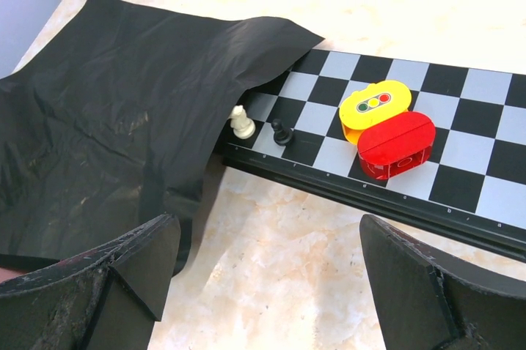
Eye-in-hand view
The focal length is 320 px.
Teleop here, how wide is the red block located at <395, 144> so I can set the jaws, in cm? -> 6.4
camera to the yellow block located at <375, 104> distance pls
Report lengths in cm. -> 28.0
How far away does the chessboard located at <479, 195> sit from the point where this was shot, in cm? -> 25.6
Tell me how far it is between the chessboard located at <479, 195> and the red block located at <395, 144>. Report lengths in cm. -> 8.0
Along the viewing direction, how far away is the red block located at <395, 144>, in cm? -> 26.1
